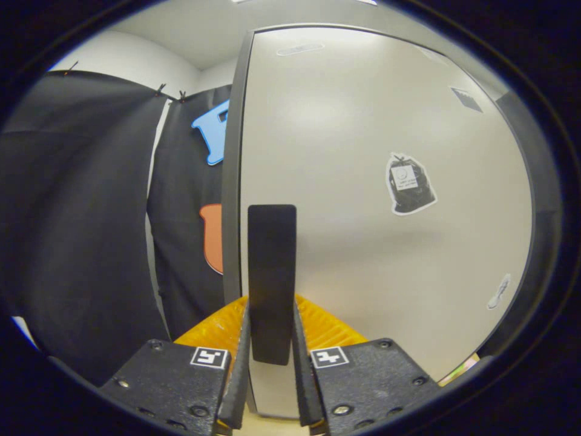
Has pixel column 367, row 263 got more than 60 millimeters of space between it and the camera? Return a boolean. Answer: True
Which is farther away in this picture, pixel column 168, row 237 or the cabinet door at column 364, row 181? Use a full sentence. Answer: Of pixel column 168, row 237 and the cabinet door at column 364, row 181, the one with the larger depth is pixel column 168, row 237.
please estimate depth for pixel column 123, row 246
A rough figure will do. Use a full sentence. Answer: The z-distance from the camera to pixel column 123, row 246 is 553 millimeters.
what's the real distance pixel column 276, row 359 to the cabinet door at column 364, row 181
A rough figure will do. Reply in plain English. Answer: Straight-line distance, pixel column 276, row 359 to the cabinet door at column 364, row 181: 167 millimeters.
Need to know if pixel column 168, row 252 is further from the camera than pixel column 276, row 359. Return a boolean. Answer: True
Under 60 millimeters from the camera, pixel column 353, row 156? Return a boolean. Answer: False
